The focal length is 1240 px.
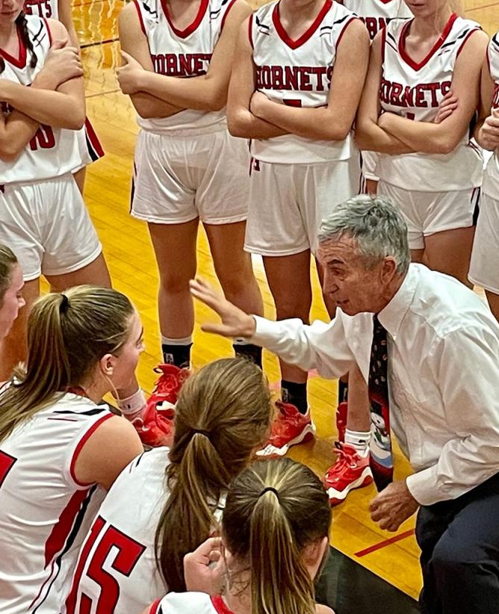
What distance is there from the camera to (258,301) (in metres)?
5.06

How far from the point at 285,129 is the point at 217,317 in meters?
1.63

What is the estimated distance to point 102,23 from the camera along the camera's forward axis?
10.3 metres

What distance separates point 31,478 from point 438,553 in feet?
3.63

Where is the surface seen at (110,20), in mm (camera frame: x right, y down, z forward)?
(-1147, -2371, 10340)

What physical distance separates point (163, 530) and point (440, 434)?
0.97 m

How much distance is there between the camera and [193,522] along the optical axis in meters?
2.80

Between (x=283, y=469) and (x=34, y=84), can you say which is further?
(x=34, y=84)

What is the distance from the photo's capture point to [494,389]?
3.29 metres

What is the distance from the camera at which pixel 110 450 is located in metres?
3.09

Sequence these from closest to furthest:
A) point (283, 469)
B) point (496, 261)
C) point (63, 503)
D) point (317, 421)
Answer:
point (283, 469), point (63, 503), point (496, 261), point (317, 421)

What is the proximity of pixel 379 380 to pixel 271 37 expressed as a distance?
1.53 metres

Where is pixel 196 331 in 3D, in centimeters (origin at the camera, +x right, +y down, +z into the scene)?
(-25, 11, 579)

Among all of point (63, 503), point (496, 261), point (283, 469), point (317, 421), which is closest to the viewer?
point (283, 469)

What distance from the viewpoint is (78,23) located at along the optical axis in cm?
1034

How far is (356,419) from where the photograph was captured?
4587mm

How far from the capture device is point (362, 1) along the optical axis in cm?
474

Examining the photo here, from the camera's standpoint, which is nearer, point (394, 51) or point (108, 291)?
point (108, 291)

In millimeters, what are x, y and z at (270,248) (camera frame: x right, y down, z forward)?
(79, -218, 4610)

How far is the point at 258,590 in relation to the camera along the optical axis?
92.3 inches

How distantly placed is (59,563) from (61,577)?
4 cm

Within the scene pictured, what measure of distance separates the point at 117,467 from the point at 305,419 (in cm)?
184

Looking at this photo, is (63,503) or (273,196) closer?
(63,503)
